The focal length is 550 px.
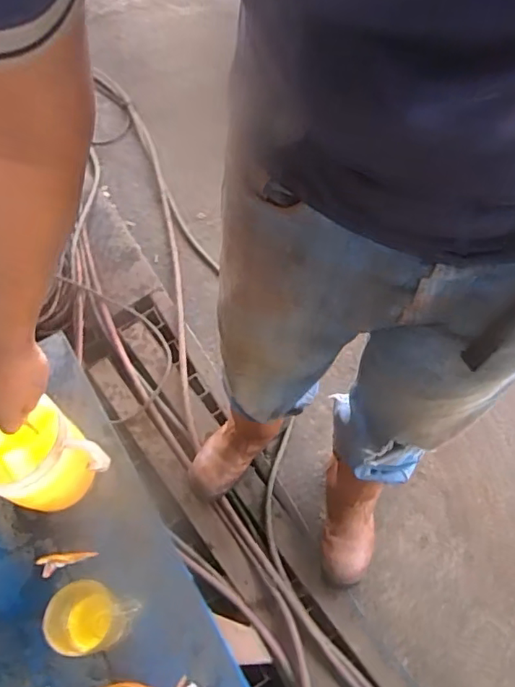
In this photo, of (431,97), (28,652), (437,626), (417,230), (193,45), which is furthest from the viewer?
(193,45)

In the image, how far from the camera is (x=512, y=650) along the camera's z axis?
3.454 ft

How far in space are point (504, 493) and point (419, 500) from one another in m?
0.199

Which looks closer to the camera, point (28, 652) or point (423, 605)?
point (28, 652)

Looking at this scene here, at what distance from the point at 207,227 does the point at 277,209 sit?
1213 millimetres

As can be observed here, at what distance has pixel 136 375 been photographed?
4.726ft

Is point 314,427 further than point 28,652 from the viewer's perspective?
Yes

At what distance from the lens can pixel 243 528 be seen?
120.8 centimetres

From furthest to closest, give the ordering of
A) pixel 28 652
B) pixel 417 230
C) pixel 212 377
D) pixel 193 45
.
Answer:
pixel 193 45 → pixel 212 377 → pixel 28 652 → pixel 417 230

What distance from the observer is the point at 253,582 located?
114.1cm

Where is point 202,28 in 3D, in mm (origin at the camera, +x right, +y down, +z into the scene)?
(-205, -1202, 2225)

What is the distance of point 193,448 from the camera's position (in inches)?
52.15

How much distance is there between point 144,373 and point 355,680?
868mm

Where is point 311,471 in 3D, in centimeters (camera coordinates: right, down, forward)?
(12.9, 30.5, 127.0)

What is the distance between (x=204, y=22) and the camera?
2.228m

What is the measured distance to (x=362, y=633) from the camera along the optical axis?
1081 mm

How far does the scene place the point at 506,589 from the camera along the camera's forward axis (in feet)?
3.666

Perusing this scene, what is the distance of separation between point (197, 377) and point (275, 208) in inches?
36.63

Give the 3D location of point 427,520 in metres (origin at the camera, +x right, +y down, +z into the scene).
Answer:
(0.389, 0.405, 1.196)

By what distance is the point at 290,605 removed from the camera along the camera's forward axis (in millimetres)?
1117

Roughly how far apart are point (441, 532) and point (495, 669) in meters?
0.284

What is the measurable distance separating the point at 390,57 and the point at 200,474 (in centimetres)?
105.7

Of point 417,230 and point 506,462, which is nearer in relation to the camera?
point 417,230
